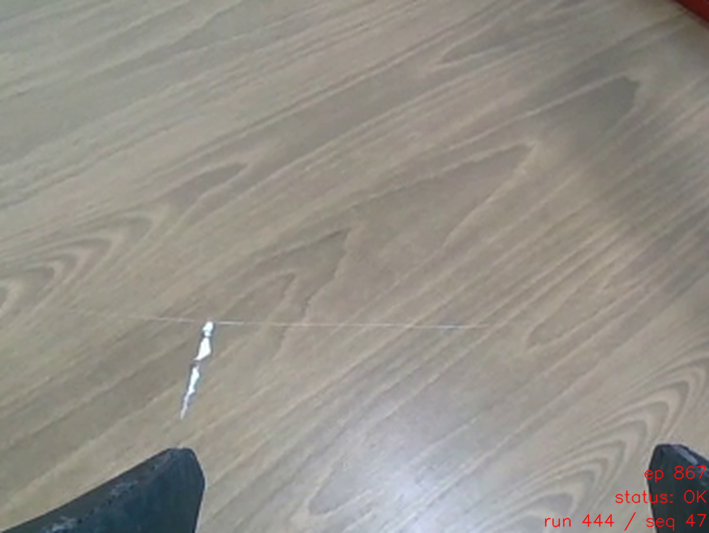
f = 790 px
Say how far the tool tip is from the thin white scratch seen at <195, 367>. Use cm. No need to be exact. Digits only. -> 25
